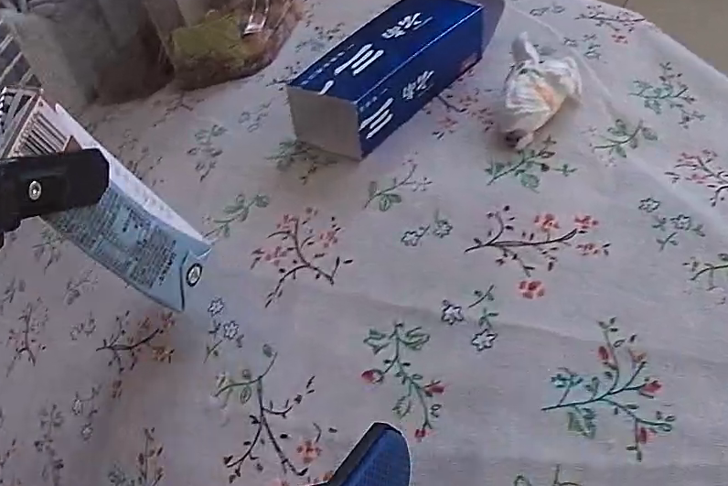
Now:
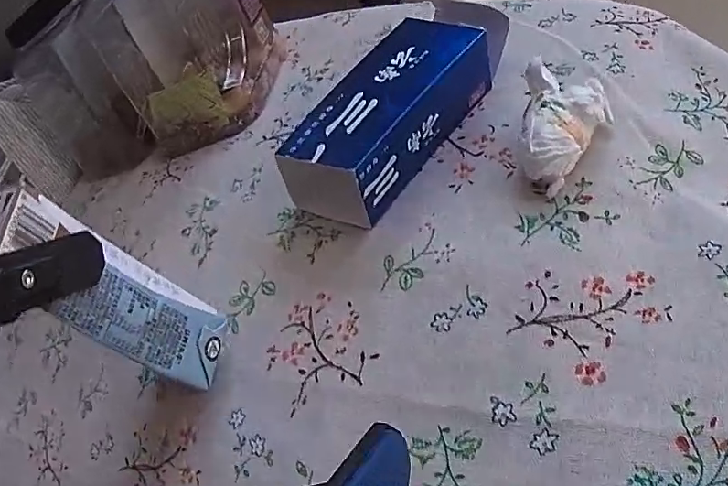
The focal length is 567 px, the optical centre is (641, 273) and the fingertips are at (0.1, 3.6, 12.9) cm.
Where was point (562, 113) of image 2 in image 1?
[537, 80]
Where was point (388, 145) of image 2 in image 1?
[387, 88]
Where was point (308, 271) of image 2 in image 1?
[300, 190]
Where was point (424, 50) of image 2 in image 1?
[429, 17]
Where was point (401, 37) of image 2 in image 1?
[410, 5]
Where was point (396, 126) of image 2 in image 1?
[396, 73]
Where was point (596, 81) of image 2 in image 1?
[572, 60]
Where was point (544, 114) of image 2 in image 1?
[522, 79]
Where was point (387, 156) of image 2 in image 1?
[385, 98]
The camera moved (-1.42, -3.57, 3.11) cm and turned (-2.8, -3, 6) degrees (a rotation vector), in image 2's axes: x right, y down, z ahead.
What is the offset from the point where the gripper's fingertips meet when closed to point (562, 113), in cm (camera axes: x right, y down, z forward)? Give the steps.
Match in image 1: (537, 80)
Lens distortion: too large to triangulate
Depth by eye ~ 23.5 cm
Right of the camera ~ -3.4 cm
Down from the camera ~ -6.9 cm
Offset = (right, down, depth) - fingertips = (-3.4, -6.9, 23.5) - (0.1, 3.6, 12.9) = (-3.5, -10.5, 10.6) cm
Between the fingers? no
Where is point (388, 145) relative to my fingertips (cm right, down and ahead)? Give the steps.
Match in image 1: (387, 88)
Lens distortion: too large to triangulate
Depth by eye ~ 21.6 cm
Right of the camera ~ -10.6 cm
Down from the camera ~ -5.4 cm
Offset = (right, down, depth) - fingertips = (-10.6, -5.4, 21.6) - (0.1, 3.6, 12.9) = (-10.7, -9.0, 8.7) cm
Between the fingers? no
